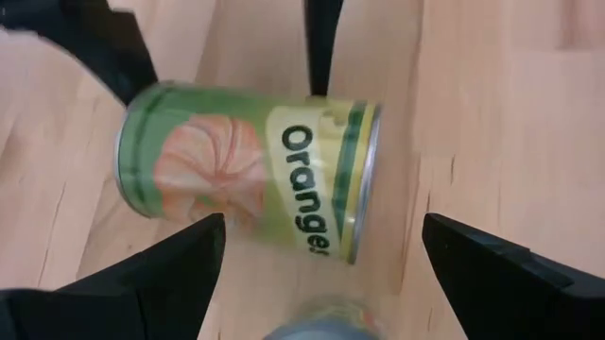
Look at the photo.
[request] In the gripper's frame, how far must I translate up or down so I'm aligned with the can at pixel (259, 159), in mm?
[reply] 21 mm up
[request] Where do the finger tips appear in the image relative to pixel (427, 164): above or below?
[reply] below
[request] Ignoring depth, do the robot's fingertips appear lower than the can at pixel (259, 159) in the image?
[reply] yes
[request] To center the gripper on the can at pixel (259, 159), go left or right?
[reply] left
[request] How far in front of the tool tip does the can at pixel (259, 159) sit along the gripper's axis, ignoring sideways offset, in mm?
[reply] 8 mm
